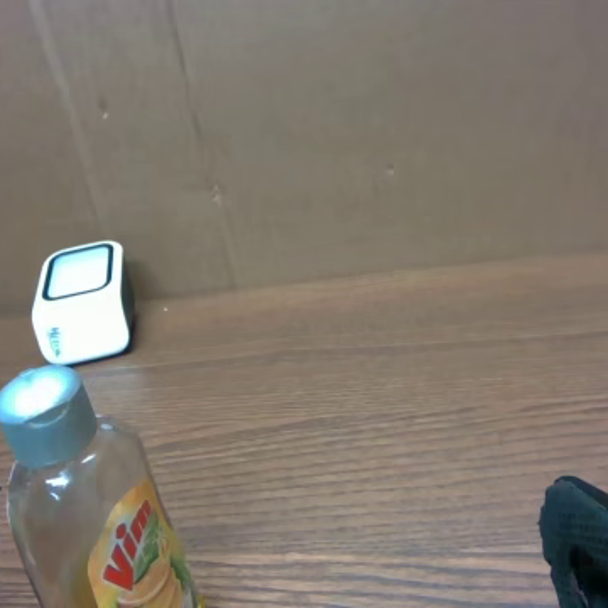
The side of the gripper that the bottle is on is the left.
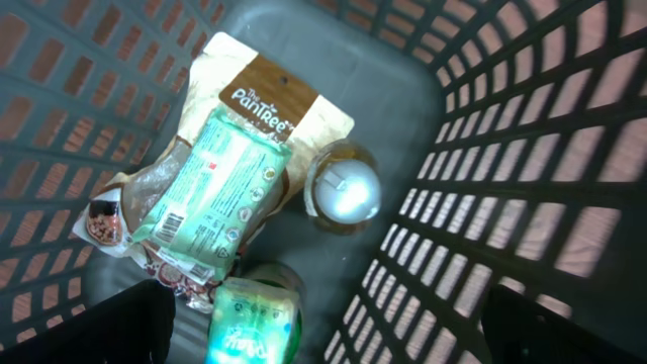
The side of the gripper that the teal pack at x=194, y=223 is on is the left.
